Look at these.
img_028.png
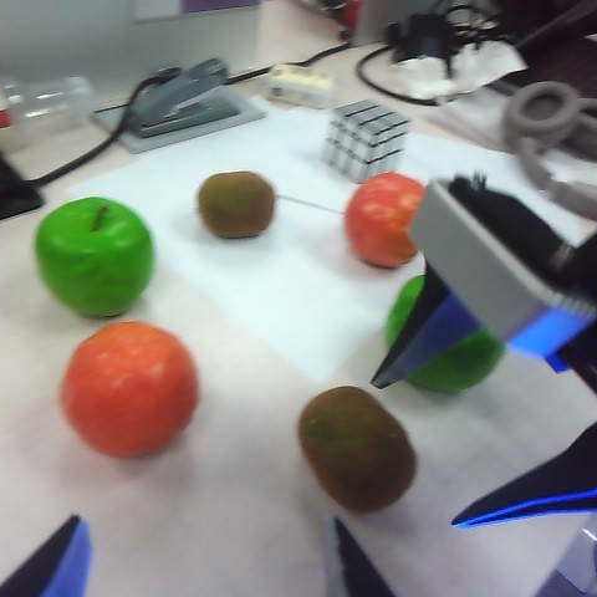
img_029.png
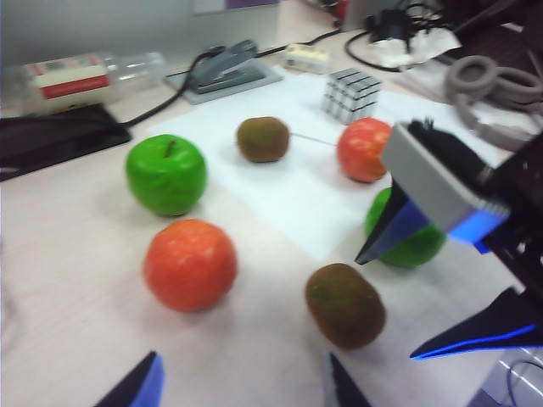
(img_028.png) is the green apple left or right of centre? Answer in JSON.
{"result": "left"}
